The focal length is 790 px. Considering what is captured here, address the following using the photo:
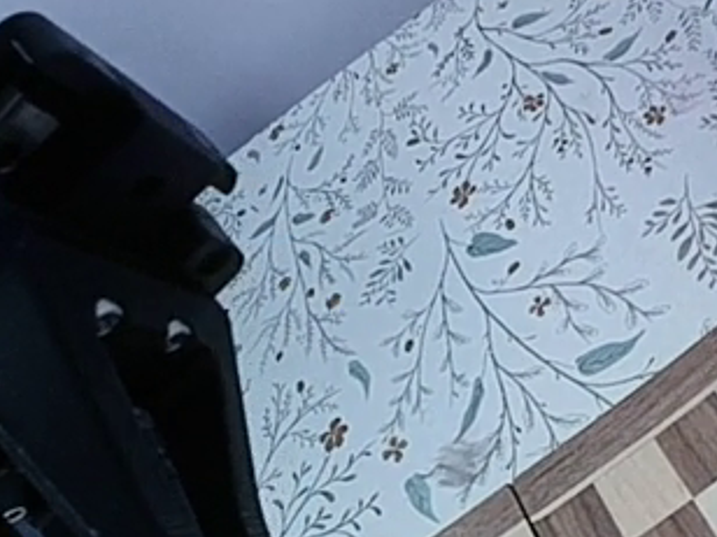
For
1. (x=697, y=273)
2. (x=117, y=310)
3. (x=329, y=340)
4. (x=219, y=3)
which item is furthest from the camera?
(x=219, y=3)

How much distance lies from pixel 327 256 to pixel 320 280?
1.9 centimetres

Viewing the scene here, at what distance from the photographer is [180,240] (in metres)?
0.15

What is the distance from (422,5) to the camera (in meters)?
0.70

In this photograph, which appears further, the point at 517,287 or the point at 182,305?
the point at 517,287

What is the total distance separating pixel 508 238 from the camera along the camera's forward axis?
43.4cm

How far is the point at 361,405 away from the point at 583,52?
10.24 inches

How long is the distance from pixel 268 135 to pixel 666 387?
1.533 feet

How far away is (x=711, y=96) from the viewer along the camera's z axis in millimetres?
396

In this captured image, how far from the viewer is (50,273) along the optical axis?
0.10m

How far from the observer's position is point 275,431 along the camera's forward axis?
0.46m

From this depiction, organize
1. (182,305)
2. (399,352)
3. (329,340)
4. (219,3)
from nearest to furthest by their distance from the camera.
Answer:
1. (182,305)
2. (399,352)
3. (329,340)
4. (219,3)

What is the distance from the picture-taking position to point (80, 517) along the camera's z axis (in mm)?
96

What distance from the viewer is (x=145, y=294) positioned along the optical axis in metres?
0.13

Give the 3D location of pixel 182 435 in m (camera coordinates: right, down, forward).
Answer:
(-0.031, 0.029, 0.134)

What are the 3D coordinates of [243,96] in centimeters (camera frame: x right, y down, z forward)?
(-10.6, -16.5, 74.3)

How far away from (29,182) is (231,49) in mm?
620

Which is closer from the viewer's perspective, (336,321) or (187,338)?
(187,338)

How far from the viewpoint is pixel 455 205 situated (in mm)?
478

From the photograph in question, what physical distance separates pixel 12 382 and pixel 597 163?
376 mm

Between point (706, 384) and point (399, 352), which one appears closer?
point (706, 384)

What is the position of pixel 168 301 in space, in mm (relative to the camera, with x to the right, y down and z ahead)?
(-33, 6, 137)

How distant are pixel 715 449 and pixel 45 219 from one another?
9.62 inches
